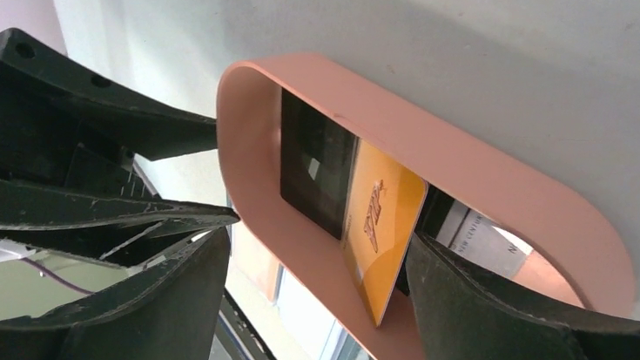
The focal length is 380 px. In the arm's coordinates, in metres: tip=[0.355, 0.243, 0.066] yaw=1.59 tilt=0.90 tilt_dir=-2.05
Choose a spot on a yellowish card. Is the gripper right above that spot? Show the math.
Yellowish card: pixel (387, 192)
Where the gripper would land: (370, 206)
Error right in the image ≈ 0.009 m
Error up in the image ≈ 0.011 m
Image right, in the arm's axes = (cos(yaw), sin(yaw)) = (cos(1.59), sin(1.59)) = (-0.019, 1.000)
Image up, in the arm's axes = (-sin(yaw), cos(yaw)) = (-1.000, -0.019)
Move = error right × image right + error up × image up = 0.009 × (-0.019, 1.000) + 0.011 × (-1.000, -0.019) = (-0.011, 0.009) m
Target = tip + move = (0.355, 0.243) + (-0.011, 0.009) = (0.344, 0.252) m
Length of the move = √((-0.011)² + 0.009²) = 0.014 m
Lined up (within 0.02 m)? 0.014 < 0.02, so yes
